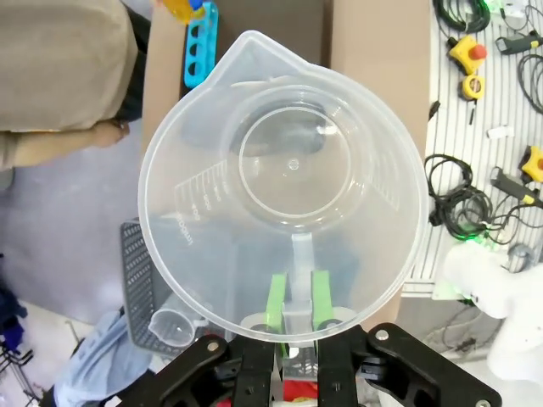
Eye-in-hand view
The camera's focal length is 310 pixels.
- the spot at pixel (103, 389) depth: 1143 mm
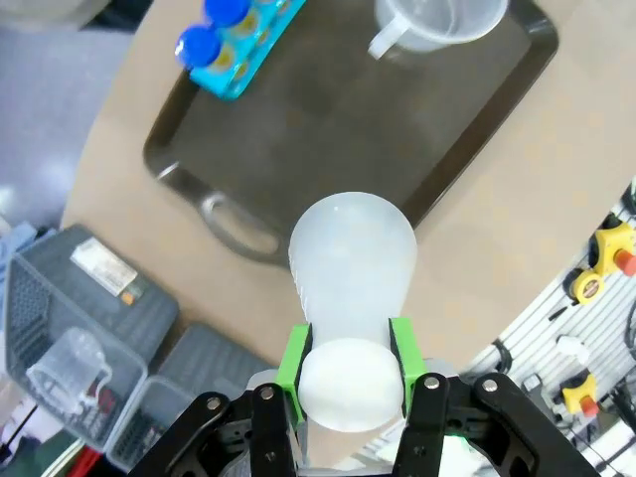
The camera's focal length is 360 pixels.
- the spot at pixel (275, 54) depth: 327 mm
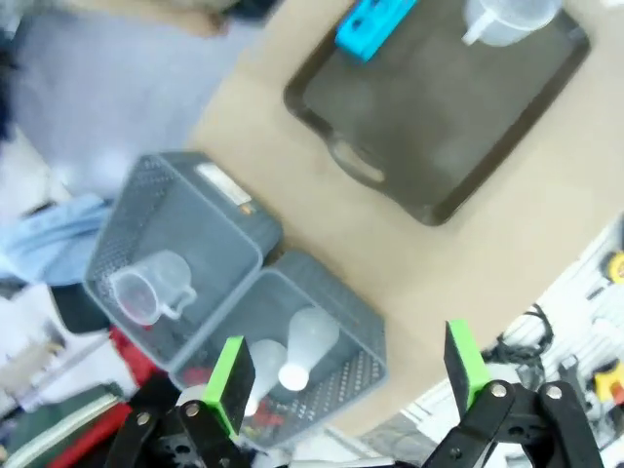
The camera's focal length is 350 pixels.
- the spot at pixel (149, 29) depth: 1408 mm
